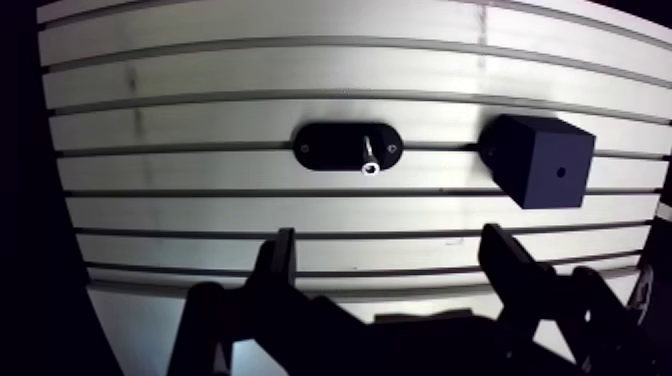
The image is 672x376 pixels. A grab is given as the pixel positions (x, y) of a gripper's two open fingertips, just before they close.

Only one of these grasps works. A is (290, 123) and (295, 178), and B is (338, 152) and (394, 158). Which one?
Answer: B

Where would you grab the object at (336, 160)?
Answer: [[361, 119], [364, 185]]

